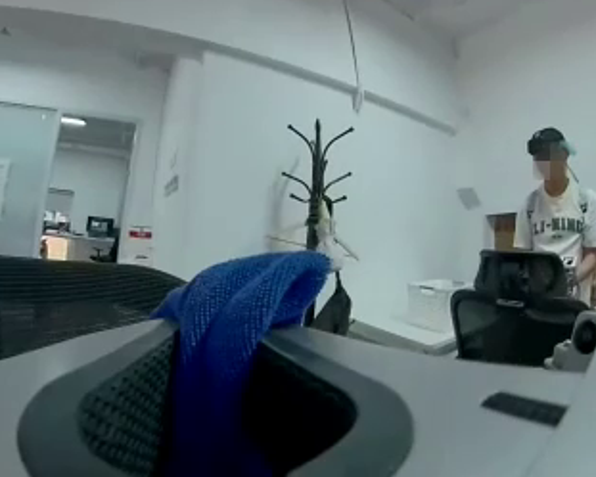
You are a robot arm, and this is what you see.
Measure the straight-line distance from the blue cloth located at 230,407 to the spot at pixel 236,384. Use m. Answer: ~0.01 m
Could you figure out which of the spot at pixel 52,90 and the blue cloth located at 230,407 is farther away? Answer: the spot at pixel 52,90
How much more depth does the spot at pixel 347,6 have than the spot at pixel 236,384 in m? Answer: ~1.68 m
